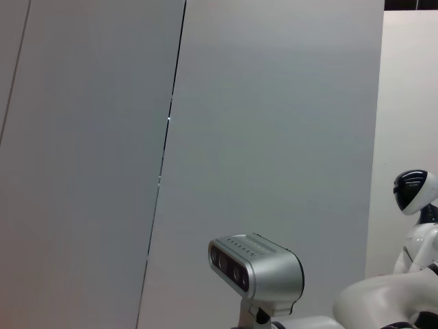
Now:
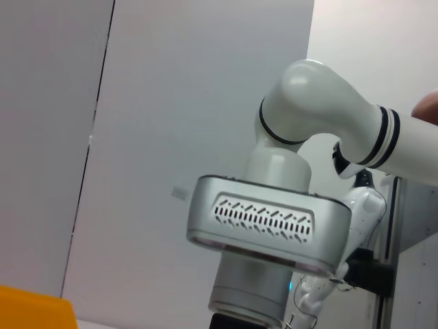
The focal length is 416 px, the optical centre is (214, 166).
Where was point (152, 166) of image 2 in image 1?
[220, 220]
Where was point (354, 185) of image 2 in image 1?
[419, 221]
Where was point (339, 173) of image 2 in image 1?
[403, 209]
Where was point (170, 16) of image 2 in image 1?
[232, 69]
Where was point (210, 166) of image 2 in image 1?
[280, 219]
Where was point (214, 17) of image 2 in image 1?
[277, 68]
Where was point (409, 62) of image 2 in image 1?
out of view
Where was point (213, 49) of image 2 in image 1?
[278, 99]
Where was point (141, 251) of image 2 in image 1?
[211, 309]
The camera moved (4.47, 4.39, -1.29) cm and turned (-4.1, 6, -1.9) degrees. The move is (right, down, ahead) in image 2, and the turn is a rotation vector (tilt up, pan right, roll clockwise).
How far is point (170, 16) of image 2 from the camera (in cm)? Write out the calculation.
Match in image 1: (232, 69)
Lens distortion: small
Without the rotation = (232, 69) rotated by (4.1, -6, 1.9) degrees = (192, 37)
Shift in x = 192 - 170 = 22 px
Pixels from centre = 192 - 214 = -22 px
Depth = (focal length * move right - pixels from centre * move ahead) / shift = (416 * 4.47 - (-22) * (-1.29)) / 22 = (1859.52 - 28.38) / 22 = 1831.14 / 22 = 83.2 cm
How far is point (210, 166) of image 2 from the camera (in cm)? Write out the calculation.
Match in image 1: (280, 219)
Lens distortion: small
Without the rotation = (280, 219) rotated by (4.1, -6, 1.9) degrees = (234, 190)
Shift in x = 234 - 210 = 24 px
Pixels from centre = 234 - 214 = 20 px
Depth = (focal length * move right - pixels from centre * move ahead) / shift = (416 * 4.47 - 20 * (-1.29)) / 24 = (1859.52 - (-25.8)) / 24 = 1885.32 / 24 = 78.6 cm
